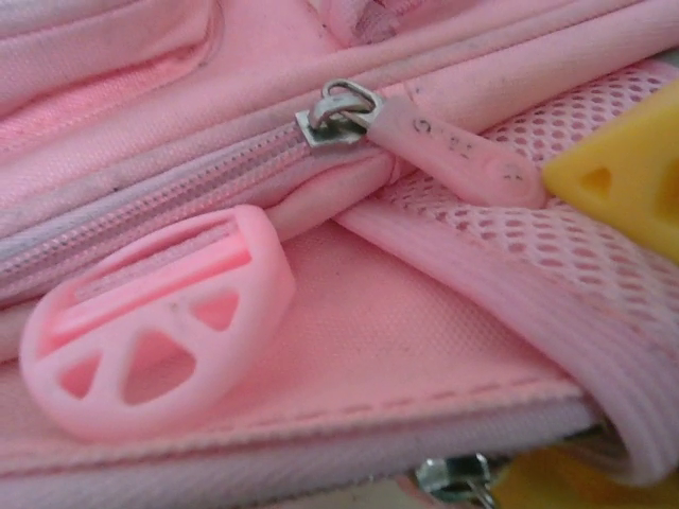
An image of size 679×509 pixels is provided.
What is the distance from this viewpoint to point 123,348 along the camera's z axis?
0.064 meters

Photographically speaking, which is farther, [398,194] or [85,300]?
[398,194]

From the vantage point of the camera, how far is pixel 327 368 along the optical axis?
0.070 m

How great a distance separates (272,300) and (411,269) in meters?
0.030

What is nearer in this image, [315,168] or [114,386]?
[114,386]

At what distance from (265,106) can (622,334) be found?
0.248ft

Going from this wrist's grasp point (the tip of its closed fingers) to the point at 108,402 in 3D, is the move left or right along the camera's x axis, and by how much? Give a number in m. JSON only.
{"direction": "left", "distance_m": 0.035}

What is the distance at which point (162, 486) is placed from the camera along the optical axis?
5.4 centimetres

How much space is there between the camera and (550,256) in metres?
0.065

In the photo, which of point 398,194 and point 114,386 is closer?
point 114,386

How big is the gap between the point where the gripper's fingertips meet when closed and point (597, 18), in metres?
0.107

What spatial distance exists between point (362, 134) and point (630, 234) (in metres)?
0.051

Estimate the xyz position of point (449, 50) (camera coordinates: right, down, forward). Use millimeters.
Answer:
(26, -47, 96)

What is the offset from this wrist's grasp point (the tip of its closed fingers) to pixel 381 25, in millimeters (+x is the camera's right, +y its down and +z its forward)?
(9, -84, 3)

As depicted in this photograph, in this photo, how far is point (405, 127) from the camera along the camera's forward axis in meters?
0.082

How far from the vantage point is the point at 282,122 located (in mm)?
86

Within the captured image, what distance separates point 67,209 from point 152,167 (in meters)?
0.017

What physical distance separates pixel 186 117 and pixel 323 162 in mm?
29

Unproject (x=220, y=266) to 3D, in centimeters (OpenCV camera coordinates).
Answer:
(-2.0, 0.2, 7.0)

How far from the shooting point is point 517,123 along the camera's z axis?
3.85 inches

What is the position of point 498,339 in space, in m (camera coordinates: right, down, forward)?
(0.027, 0.014, 0.069)

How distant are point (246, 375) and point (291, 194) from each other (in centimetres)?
3.7

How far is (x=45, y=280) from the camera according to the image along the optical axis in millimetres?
74

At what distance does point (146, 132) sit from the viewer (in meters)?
0.082
